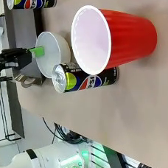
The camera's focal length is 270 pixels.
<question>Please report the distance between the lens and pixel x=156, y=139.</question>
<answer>around 17.3in</answer>
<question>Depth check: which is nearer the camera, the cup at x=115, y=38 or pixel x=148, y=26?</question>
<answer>the cup at x=115, y=38</answer>
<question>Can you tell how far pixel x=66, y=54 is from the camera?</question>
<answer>around 25.0in</answer>
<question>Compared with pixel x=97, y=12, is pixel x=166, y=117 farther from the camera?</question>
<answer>yes</answer>
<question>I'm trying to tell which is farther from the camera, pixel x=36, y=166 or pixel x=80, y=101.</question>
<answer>pixel x=36, y=166</answer>
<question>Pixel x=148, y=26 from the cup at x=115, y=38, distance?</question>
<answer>around 3.3in</answer>
